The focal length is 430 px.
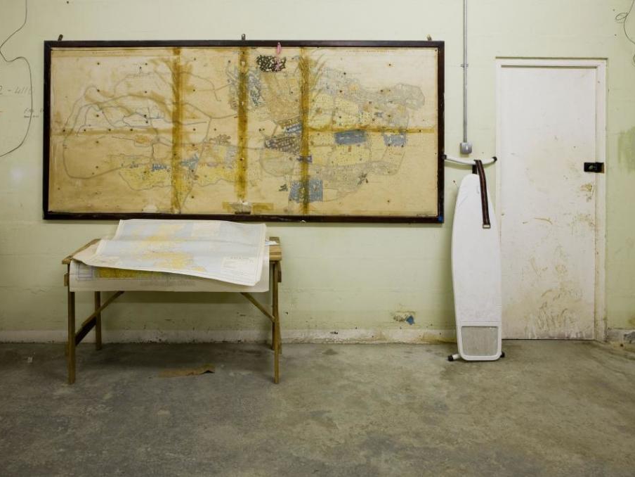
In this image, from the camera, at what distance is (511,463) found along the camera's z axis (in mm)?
1643

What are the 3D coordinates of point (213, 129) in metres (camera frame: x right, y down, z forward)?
(-0.70, -0.73, 2.87)

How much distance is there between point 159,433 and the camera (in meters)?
1.85

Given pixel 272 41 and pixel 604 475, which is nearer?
pixel 604 475

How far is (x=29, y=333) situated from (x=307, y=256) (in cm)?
199

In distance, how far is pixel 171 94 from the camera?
2.88m

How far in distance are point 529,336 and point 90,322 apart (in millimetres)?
2912

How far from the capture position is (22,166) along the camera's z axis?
2.93m

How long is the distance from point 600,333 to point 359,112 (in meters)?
2.29

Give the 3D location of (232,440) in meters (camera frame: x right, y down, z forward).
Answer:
(-0.36, 0.85, 1.80)

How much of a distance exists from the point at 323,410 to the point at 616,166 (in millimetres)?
2583

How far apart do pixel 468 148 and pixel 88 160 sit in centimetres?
256

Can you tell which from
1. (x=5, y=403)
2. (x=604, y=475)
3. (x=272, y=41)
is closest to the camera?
(x=604, y=475)

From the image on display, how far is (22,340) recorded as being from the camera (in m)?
2.98

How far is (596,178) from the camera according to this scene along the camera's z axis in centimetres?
294

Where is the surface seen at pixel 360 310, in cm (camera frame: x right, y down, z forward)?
(30, 50, 298)

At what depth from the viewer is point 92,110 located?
2.89 m

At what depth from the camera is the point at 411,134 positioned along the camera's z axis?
9.44ft

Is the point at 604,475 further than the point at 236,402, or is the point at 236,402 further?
the point at 236,402

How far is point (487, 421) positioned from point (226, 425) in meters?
1.19

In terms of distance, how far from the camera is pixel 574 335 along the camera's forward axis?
9.86ft

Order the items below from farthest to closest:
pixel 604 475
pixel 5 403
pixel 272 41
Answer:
pixel 272 41 → pixel 5 403 → pixel 604 475

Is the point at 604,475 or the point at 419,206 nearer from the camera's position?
the point at 604,475
